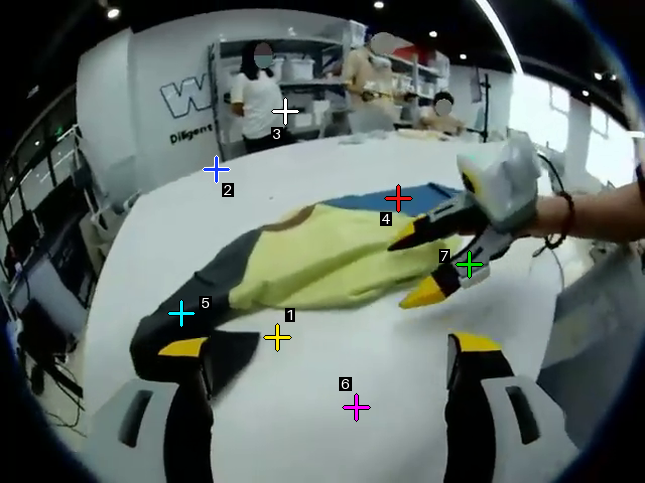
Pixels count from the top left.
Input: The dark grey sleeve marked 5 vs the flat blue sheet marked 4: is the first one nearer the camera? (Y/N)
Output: Y
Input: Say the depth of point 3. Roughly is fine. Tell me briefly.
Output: The depth is 96 in.
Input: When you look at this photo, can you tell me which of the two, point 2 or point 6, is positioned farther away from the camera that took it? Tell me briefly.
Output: Looks like point 2.
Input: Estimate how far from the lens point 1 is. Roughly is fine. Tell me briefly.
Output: About 8 in from the camera.
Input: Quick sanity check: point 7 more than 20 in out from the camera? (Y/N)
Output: N
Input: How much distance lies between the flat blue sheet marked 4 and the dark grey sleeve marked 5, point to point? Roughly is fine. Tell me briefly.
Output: Somewhere around 18 in.
